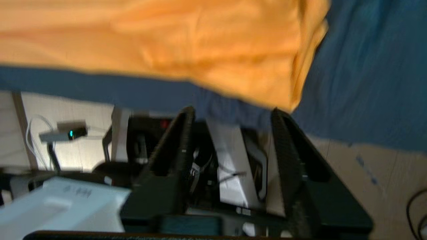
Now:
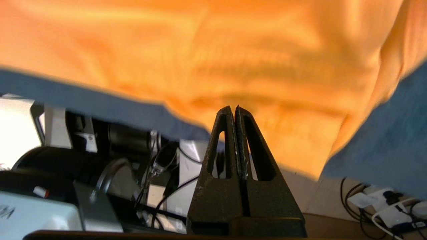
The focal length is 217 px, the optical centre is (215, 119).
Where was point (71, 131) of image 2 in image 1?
[130, 155]
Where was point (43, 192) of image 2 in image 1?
[110, 180]
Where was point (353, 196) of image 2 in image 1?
[425, 225]
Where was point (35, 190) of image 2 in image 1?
[105, 179]
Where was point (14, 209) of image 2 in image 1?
[90, 191]
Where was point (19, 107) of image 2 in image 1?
[93, 145]
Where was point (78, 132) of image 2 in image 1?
[135, 157]
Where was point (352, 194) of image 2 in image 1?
[424, 223]
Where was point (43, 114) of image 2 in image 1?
[110, 143]
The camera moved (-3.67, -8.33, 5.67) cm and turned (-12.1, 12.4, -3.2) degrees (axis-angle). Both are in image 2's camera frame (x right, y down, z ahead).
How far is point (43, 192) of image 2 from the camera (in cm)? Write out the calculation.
In image 1: (110, 180)
Lens distortion: small
Without the rotation = (110, 180) rotated by (12.1, -12.4, 3.2) degrees = (47, 130)
Shift in y = 130 − 192 = -62 px
Pixels from centre = 130 − 119 = 11 px
Depth = (focal length × move down − pixels from centre × move ahead) / shift = (217 × (-8.33) − 11 × 5.67) / (-62) = (-1807.61 − 62.37) / (-62) = -1869.98 / (-62) = 30.2 cm
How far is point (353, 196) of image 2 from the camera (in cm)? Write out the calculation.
In image 1: (425, 225)
Lens distortion: small
Without the rotation = (425, 225) rotated by (12.1, -12.4, 3.2) degrees = (335, 169)
Shift in y = 169 − 196 = -27 px
Pixels from centre = 169 − 119 = 50 px
Depth = (focal length × move down − pixels from centre × move ahead) / shift = (217 × (-8.33) − 50 × 5.67) / (-27) = (-1807.61 − 283.5) / (-27) = -2091.11 / (-27) = 77.4 cm
